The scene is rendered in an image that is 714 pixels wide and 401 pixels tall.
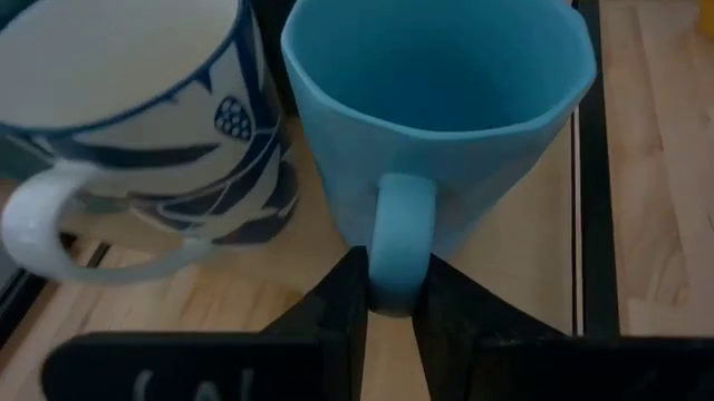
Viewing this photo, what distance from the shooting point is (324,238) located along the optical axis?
0.611 feet

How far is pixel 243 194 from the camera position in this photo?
0.467 ft

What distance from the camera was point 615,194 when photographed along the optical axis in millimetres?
340

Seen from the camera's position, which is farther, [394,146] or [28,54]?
[28,54]

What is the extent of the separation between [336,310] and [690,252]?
37.5cm

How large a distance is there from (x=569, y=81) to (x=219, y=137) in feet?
0.35

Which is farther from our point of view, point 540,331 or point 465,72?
point 465,72

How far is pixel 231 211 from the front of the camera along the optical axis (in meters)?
0.15

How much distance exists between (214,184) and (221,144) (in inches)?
0.69

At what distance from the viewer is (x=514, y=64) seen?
12.6cm

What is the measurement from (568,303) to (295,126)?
175mm

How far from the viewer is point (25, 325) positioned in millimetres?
338

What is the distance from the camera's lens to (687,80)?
0.40 metres

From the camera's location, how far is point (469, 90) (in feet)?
0.48

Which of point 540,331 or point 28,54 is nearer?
point 540,331

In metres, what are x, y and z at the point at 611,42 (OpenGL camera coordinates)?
(0.308, 0.197, -0.435)

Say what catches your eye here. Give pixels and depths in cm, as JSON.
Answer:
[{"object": "blue mug", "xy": [447, 123], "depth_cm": 15.8}]

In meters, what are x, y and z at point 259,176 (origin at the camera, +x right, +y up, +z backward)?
(-0.040, 0.011, -0.143)
